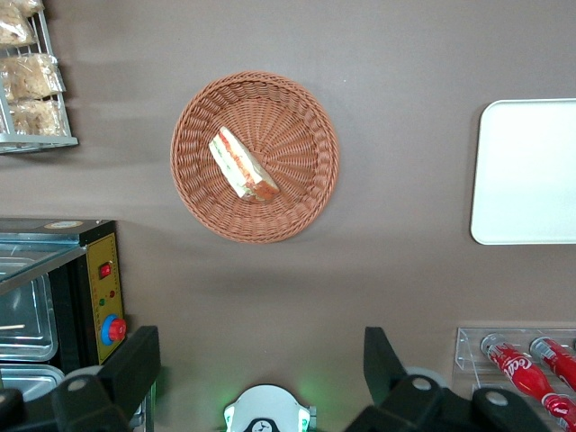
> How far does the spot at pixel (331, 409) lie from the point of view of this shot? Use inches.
Looks like 30.2 in.
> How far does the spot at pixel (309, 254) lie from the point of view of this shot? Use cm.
It's roughly 69.3 cm from the lens.
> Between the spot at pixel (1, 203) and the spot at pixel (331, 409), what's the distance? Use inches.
About 31.8 in.
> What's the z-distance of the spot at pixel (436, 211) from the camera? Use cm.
About 66.6 cm from the camera.
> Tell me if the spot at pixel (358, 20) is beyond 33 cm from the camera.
yes
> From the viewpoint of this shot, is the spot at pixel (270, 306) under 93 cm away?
yes
